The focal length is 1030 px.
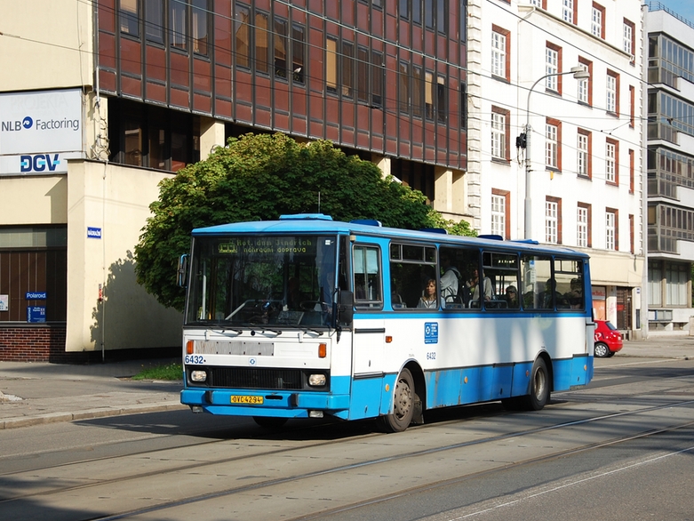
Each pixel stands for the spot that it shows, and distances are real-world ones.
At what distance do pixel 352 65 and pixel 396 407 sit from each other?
85.9 feet

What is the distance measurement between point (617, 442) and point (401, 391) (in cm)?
292

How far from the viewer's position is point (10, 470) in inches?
426

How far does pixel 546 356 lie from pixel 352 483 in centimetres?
925

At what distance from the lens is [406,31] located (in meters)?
41.6

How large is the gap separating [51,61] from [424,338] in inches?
753

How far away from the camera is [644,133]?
200 ft

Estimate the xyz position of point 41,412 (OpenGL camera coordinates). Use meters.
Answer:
(-4.97, -2.46, -16.67)

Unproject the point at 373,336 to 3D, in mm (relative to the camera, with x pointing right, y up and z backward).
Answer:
(341, -971, -13127)

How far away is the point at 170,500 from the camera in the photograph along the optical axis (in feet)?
28.9

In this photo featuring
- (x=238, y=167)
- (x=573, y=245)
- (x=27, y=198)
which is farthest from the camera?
(x=573, y=245)

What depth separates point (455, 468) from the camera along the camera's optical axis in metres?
10.7

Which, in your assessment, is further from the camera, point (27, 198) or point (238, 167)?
point (27, 198)

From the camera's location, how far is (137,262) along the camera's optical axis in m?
26.9

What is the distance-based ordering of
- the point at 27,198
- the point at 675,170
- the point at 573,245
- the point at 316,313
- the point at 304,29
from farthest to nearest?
the point at 675,170 > the point at 573,245 > the point at 304,29 > the point at 27,198 > the point at 316,313

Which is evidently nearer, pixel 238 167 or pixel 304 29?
pixel 238 167

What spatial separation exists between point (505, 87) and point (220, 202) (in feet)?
86.6

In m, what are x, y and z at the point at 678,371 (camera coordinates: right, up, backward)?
(9.88, -3.30, -30.65)

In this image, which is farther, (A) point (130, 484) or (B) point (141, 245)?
(B) point (141, 245)

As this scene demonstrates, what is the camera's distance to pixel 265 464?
1103cm

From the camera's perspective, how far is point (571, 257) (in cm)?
1930

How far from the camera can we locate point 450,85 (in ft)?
146

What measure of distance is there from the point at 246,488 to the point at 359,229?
4518 millimetres
